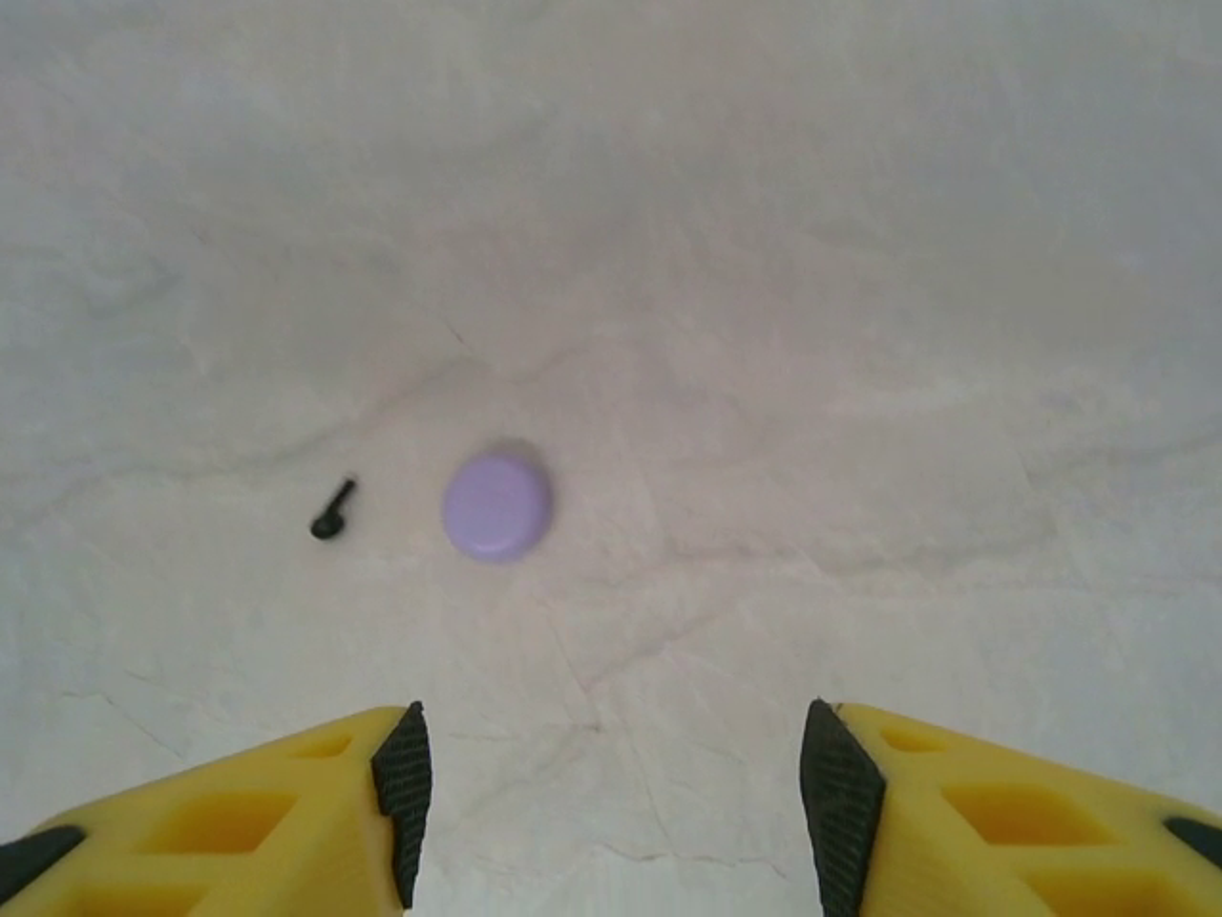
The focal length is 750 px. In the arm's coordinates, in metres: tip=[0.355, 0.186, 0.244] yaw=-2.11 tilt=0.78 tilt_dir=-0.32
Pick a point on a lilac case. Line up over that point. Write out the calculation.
Lilac case: pixel (499, 507)
Spot straight below the gripper: (731, 709)
Error right in the image ≈ -0.096 m
Error up in the image ≈ 0.086 m
Image right, in the arm's axes = (cos(yaw), sin(yaw)) = (cos(-2.11), sin(-2.11)) = (-0.513, -0.858)
Image up, in the arm's axes = (-sin(yaw), cos(yaw)) = (0.858, -0.513)
Move = error right × image right + error up × image up = -0.096 × (-0.513, -0.858) + 0.086 × (0.858, -0.513) = (0.123, 0.038) m
Goal = tip + move = (0.355, 0.186) + (0.123, 0.038) = (0.478, 0.224) m
Length of the move = √(0.123² + 0.038²) = 0.129 m
Lined up before the move (within 0.02 m)? 0.129 ≥ 0.02, so no
